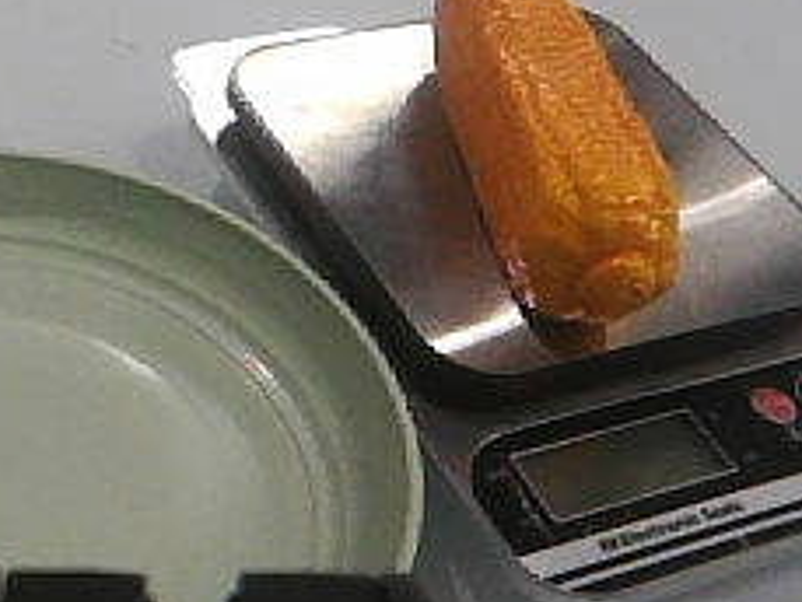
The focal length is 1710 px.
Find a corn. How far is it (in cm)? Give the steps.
Position in the image: (576, 187)
Opposite edges: (468, 166), (632, 105)
Size in pixels = √((632 − 468)² + (166 − 105)²) = 175 px
Physical size ≈ 4.3 cm
Distance = focal length × physical size ÷ size in pixels = 1710 × 4.3 ÷ 175 = 42.0 cm
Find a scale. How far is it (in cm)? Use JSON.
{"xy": [667, 449], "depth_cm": 42.1}
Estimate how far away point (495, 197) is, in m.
0.432
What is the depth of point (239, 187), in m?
0.476
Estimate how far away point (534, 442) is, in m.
0.416
